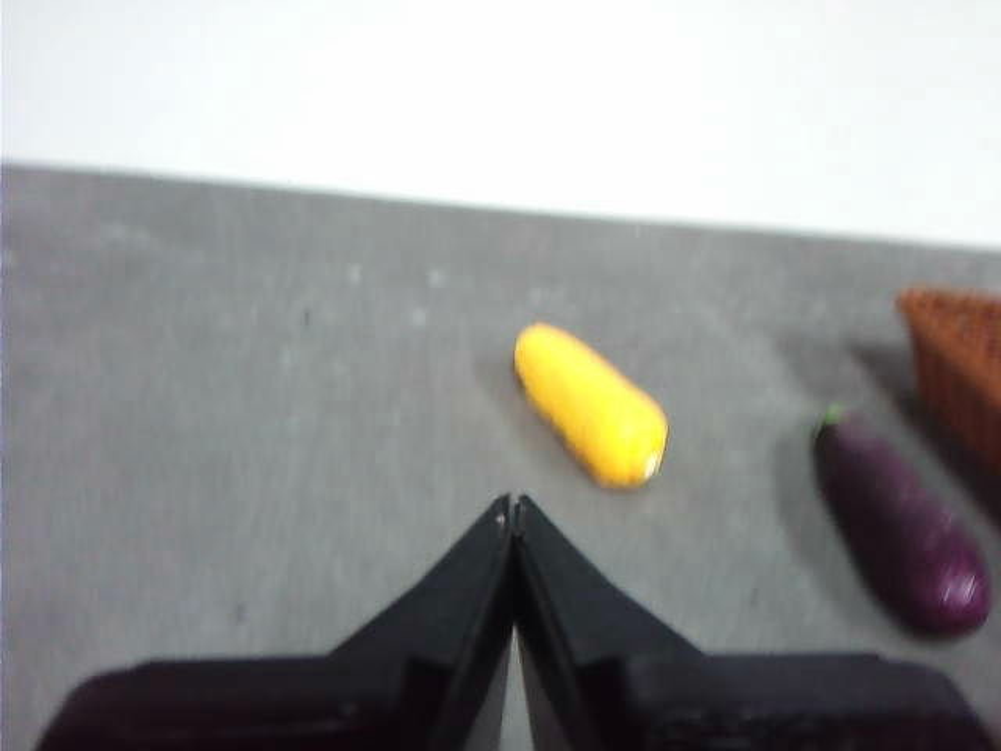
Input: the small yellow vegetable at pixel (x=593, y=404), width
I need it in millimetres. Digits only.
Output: 51
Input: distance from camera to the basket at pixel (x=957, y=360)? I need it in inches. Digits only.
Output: 17.3
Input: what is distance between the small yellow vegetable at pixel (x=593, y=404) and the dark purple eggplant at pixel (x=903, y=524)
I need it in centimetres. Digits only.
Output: 15.4
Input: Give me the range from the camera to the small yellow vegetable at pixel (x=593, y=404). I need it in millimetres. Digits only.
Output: 375
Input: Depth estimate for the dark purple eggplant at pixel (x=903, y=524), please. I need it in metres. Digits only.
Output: 0.327
